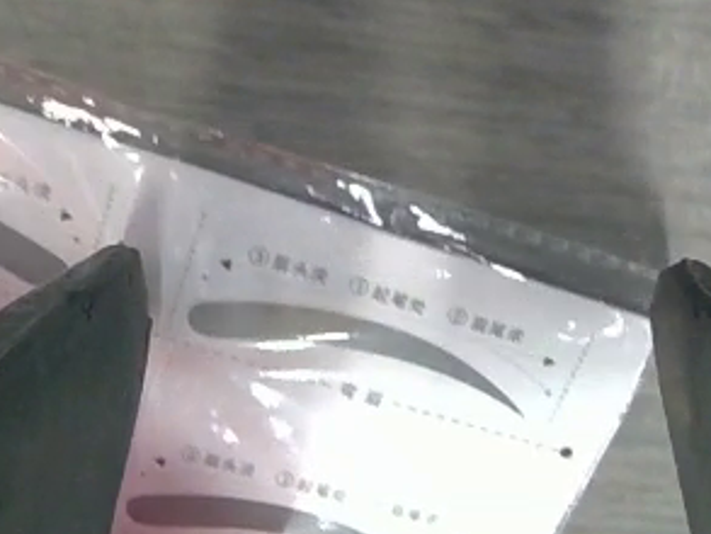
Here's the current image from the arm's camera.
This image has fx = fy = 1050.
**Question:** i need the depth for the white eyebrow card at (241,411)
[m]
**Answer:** Roughly 0.165 m.

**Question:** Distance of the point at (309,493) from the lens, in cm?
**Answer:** Roughly 17.2 cm.

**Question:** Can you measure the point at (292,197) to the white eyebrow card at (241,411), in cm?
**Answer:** Roughly 3.7 cm.

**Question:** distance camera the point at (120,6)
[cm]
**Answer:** Roughly 13.6 cm.

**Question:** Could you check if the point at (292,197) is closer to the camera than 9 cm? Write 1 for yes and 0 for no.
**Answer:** 0

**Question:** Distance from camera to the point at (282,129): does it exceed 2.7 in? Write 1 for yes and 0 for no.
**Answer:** 1

